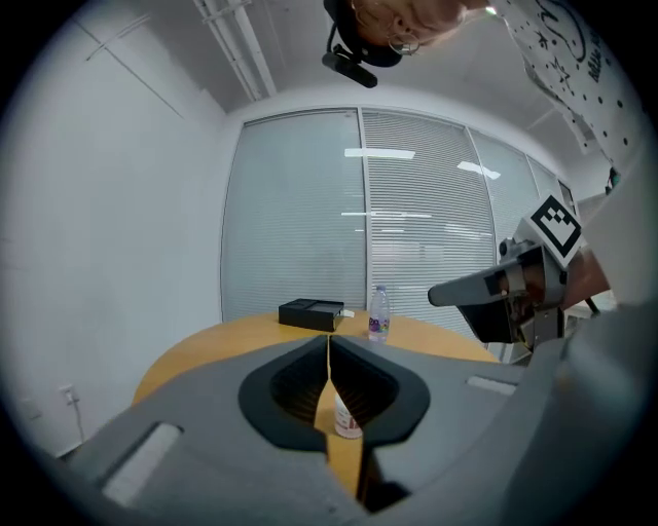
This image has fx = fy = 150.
straight-line distance point <455, 249> to the black box near <309, 314>	1100 mm
which nearer point <362, 205> or the black box near <309, 314>	the black box near <309, 314>
point <455, 249> observed depth	939 mm
camera range to point <444, 262>	942 mm
range to point <223, 292>	1038 mm
